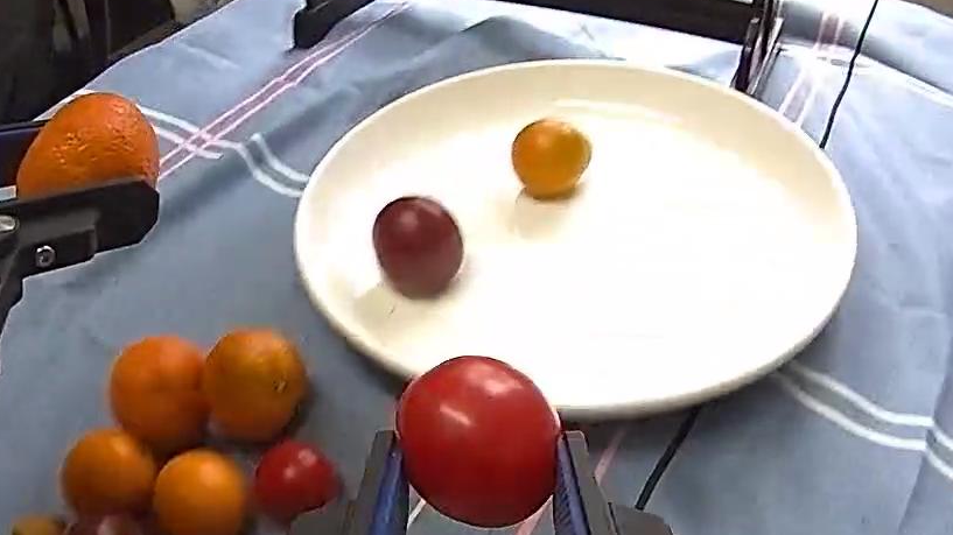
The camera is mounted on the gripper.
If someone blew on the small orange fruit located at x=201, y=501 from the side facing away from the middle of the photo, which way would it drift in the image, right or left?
right

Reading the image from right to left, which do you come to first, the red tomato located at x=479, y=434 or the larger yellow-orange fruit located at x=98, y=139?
the red tomato

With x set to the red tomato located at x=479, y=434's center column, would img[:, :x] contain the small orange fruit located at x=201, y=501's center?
yes

